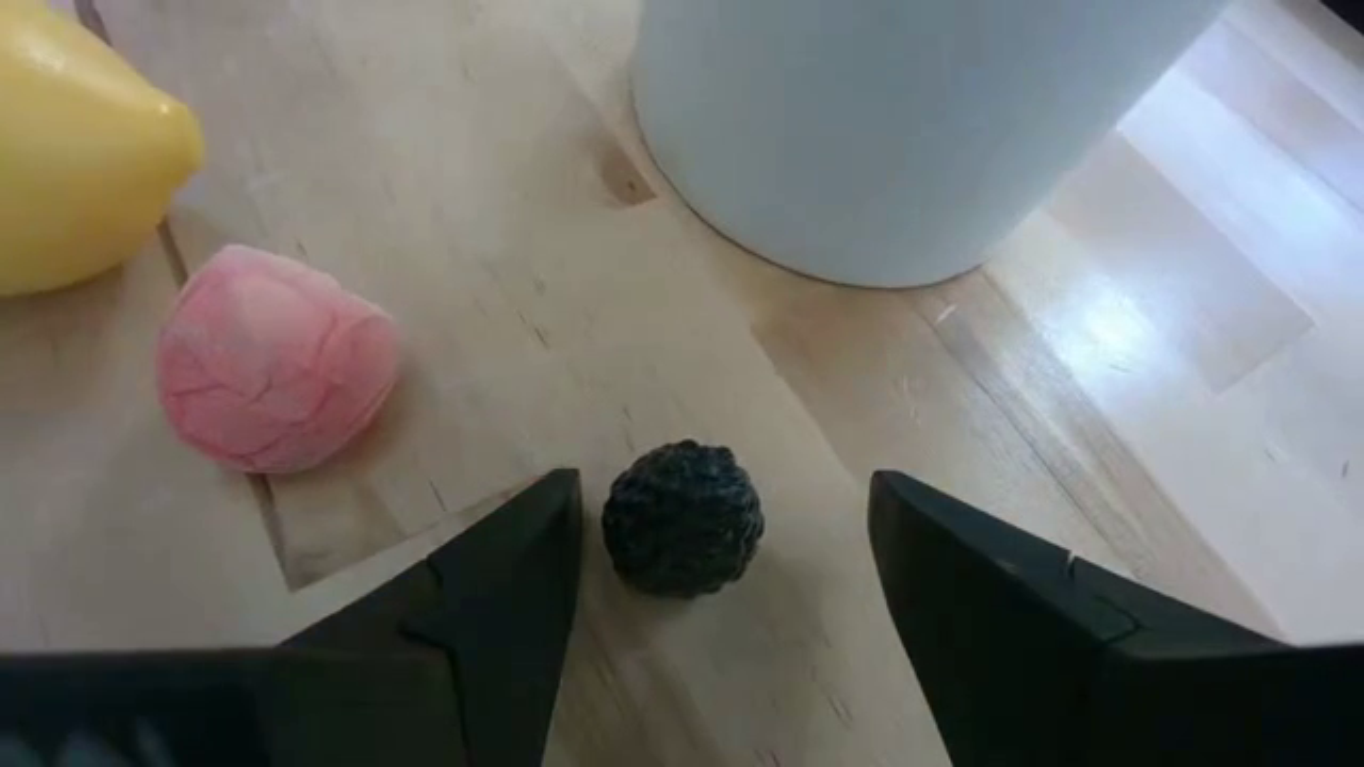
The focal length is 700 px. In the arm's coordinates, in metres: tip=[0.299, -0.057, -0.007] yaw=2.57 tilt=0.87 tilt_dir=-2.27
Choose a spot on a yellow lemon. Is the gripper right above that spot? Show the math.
Yellow lemon: at (101, 141)
Going straight down, the gripper lands at: (746, 499)
Offset right in the image ≈ -0.095 m
Offset up in the image ≈ 0.038 m
Image right, in the arm's axes = (cos(yaw), sin(yaw)) = (cos(2.57), sin(2.57)) = (-0.841, 0.541)
Image up, in the arm's axes = (-sin(yaw), cos(yaw)) = (-0.541, -0.841)
Move = offset right × image right + offset up × image up = -0.095 × (-0.841, 0.541) + 0.038 × (-0.541, -0.841) = (0.059, -0.083) m
Goal = tip + move = (0.299, -0.057) + (0.059, -0.083) = (0.358, -0.140) m
Distance to move = √(0.059² + (-0.083)²) = 0.102 m
Lined up (within 0.02 m)? 0.102 ≥ 0.02, so no
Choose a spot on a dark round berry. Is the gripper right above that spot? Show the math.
Dark round berry: at (685, 510)
Going straight down, the gripper lands at: (746, 499)
Offset right in the image ≈ -0.011 m
Offset up in the image ≈ -0.006 m
Image right, in the arm's axes = (cos(yaw), sin(yaw)) = (cos(2.57), sin(2.57)) = (-0.841, 0.541)
Image up, in the arm's axes = (-sin(yaw), cos(yaw)) = (-0.541, -0.841)
Move = offset right × image right + offset up × image up = -0.011 × (-0.841, 0.541) + (-0.006) × (-0.541, -0.841) = (0.012, -0.001) m
Goal = tip + move = (0.299, -0.057) + (0.012, -0.001) = (0.311, -0.058) m
Distance to move = √(0.012² + (-0.001)²) = 0.012 m
Lined up (within 0.02 m)? 0.012 < 0.02, so yes
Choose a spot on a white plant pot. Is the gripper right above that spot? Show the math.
White plant pot: at (868, 126)
Going straight down, the gripper lands at: (746, 499)
Offset right in the image ≈ 0.016 m
Offset up in the image ≈ 0.054 m
Image right, in the arm's axes = (cos(yaw), sin(yaw)) = (cos(2.57), sin(2.57)) = (-0.841, 0.541)
Image up, in the arm's axes = (-sin(yaw), cos(yaw)) = (-0.541, -0.841)
Move = offset right × image right + offset up × image up = 0.016 × (-0.841, 0.541) + 0.054 × (-0.541, -0.841) = (-0.043, -0.037) m
Goal = tip + move = (0.299, -0.057) + (-0.043, -0.037) = (0.256, -0.094) m
Distance to move = √((-0.043)² + (-0.037)²) = 0.057 m
Lined up (within 0.02 m)? 0.057 ≥ 0.02, so no
